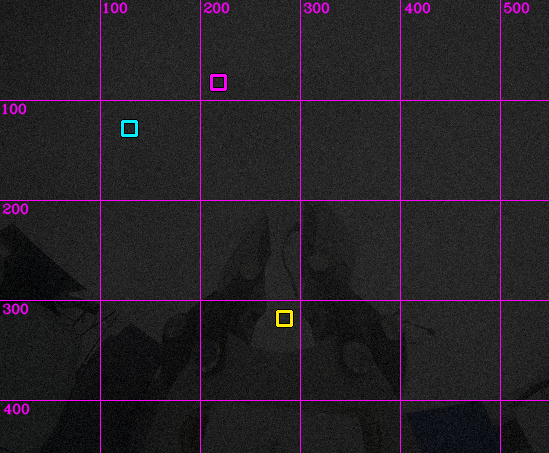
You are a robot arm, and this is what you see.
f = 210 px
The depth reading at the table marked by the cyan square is 11.2cm.
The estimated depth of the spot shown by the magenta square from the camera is 9.9cm.
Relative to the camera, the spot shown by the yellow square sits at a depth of 21.5cm.
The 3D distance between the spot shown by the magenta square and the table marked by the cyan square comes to 6.0cm.
